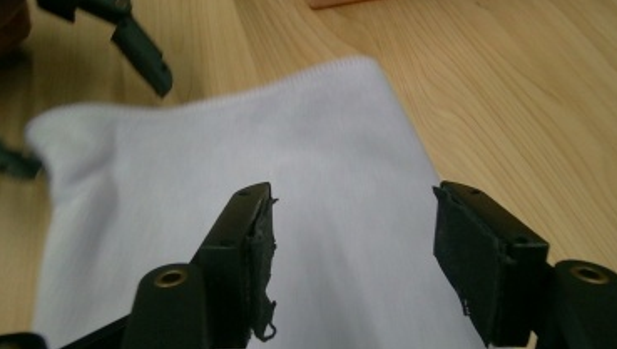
Depth-wise, of the point at [77, 142] and the point at [174, 131], the nearer is the point at [77, 142].
Depth-wise, of the cloth at [330, 151] and the point at [107, 50], the nearer is the cloth at [330, 151].
Depth-wise, of the point at [425, 136] and the point at [203, 4], the nearer is the point at [425, 136].
Along the camera's viewing axis, the point at [17, 252] is 0.187m out.
The distance from the camera to the point at [101, 176] is 0.190m.
